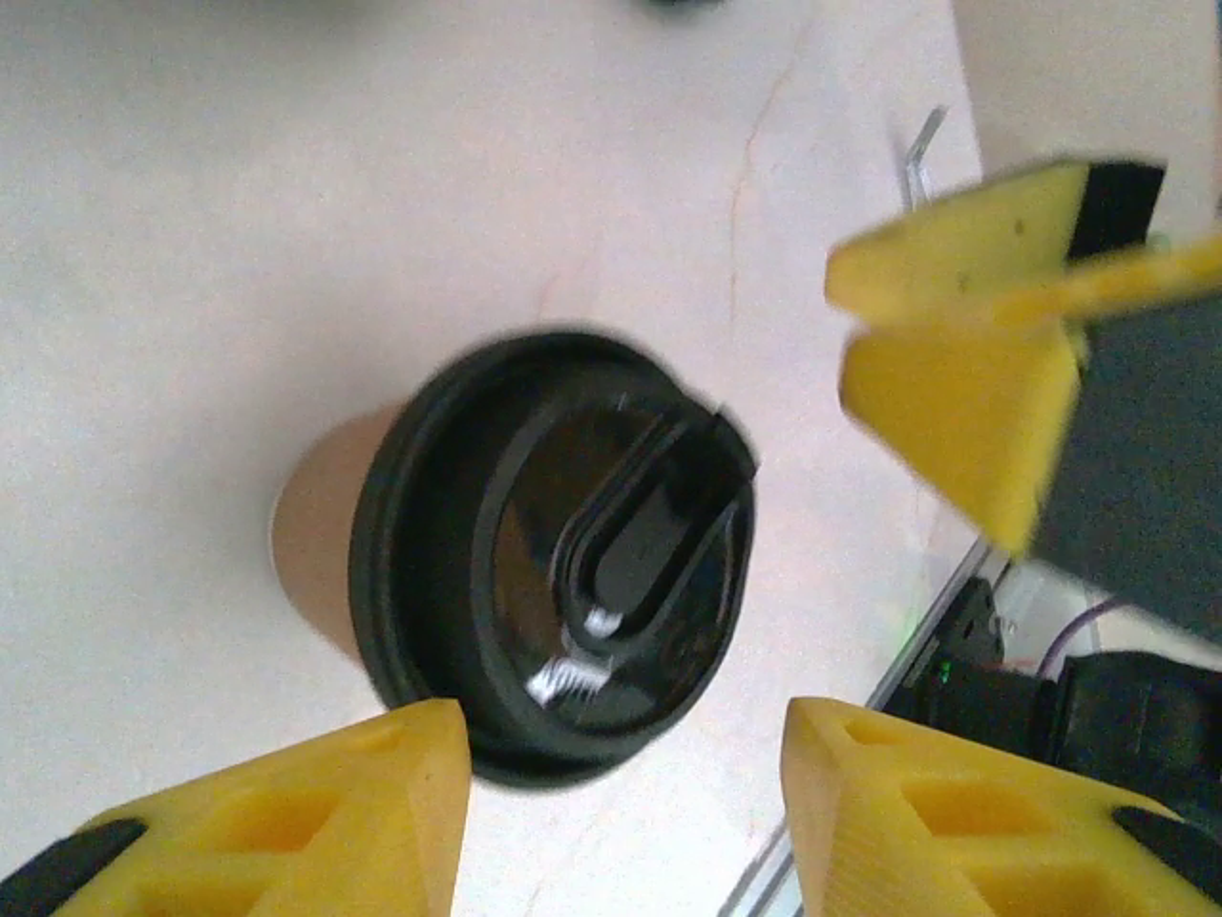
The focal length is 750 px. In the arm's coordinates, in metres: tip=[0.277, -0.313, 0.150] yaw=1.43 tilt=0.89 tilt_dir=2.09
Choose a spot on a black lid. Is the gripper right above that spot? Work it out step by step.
Black lid: at (554, 526)
Spot straight below the gripper: (486, 693)
Offset right in the image ~ 0.015 m
Offset up in the image ~ 0.024 m
Image right, in the arm's axes = (cos(yaw), sin(yaw)) = (cos(1.43), sin(1.43)) = (0.140, 0.990)
Image up, in the arm's axes = (-sin(yaw), cos(yaw)) = (-0.990, 0.140)
Move = offset right * image right + offset up * image up = 0.015 * (0.140, 0.990) + 0.024 * (-0.990, 0.140) = (-0.022, 0.018) m
Goal = tip + move = (0.277, -0.313) + (-0.022, 0.018) = (0.255, -0.295) m
Length of the move = sqrt((-0.022)**2 + 0.018**2) = 0.028 m
Lined up (within 0.02 m)? 0.028 >= 0.02, so no
